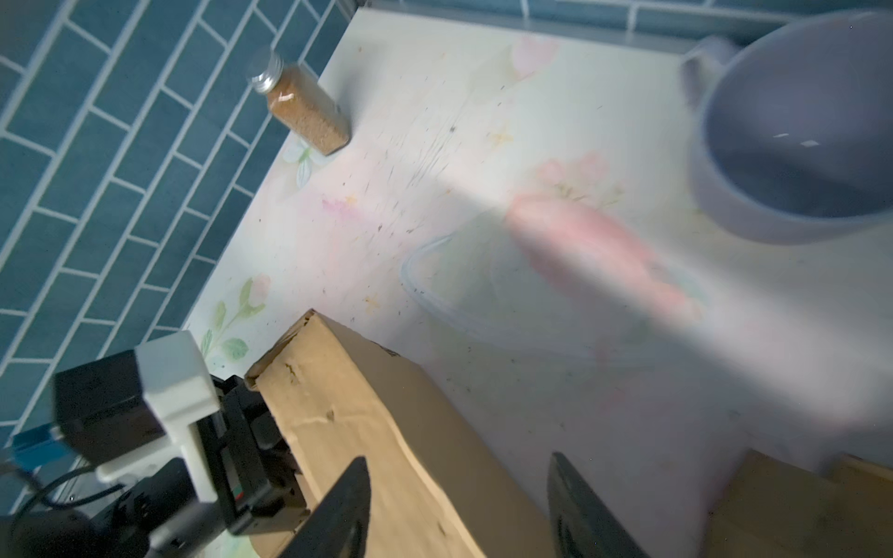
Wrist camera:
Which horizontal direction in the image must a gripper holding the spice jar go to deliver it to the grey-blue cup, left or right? Right
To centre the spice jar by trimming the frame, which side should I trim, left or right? Right
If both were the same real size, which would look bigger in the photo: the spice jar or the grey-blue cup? The grey-blue cup
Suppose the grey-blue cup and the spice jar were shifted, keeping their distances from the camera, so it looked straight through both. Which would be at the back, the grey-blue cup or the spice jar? The spice jar
